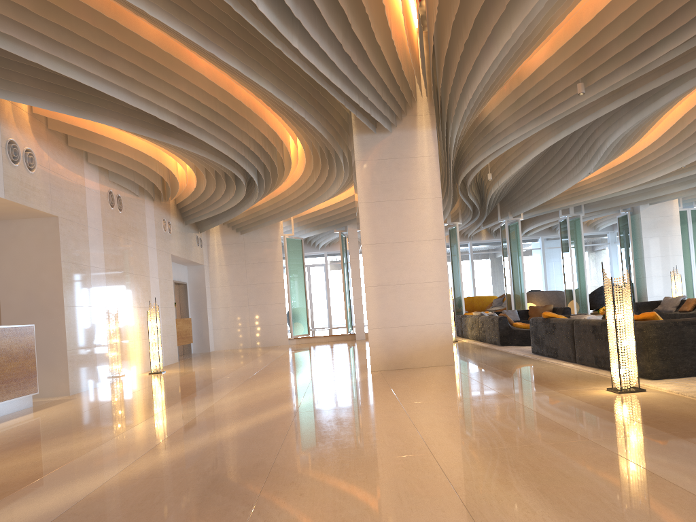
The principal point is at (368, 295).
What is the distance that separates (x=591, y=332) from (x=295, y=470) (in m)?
4.79

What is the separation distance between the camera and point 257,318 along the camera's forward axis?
1861 cm

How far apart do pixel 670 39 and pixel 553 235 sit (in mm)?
20164

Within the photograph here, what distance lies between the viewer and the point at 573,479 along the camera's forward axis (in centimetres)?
300

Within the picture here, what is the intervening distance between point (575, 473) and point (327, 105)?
6698 millimetres

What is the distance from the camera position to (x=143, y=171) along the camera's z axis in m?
11.4

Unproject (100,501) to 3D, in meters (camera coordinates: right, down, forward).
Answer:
(-1.44, 1.11, 3.23)

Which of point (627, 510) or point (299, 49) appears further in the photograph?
point (299, 49)

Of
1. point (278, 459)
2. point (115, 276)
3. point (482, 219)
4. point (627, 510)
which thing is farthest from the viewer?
point (482, 219)

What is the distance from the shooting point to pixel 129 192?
1188 cm

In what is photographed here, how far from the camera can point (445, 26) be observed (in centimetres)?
668

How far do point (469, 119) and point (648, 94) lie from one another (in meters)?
2.57

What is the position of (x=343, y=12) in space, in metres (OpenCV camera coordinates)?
(-0.27, -3.01, 6.40)

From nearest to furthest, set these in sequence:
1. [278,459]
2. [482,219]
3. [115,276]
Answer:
[278,459]
[115,276]
[482,219]

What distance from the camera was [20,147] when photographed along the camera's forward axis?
7835 millimetres

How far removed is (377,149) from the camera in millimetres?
8957

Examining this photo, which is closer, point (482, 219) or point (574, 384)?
point (574, 384)

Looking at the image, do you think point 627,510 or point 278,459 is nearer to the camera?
point 627,510

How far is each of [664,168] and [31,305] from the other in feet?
42.3

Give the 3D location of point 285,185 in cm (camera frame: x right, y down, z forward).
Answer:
(-199, -265, 1445)

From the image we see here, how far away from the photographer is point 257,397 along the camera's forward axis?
699 centimetres

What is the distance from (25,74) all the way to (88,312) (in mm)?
4055

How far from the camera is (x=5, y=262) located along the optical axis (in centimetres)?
871
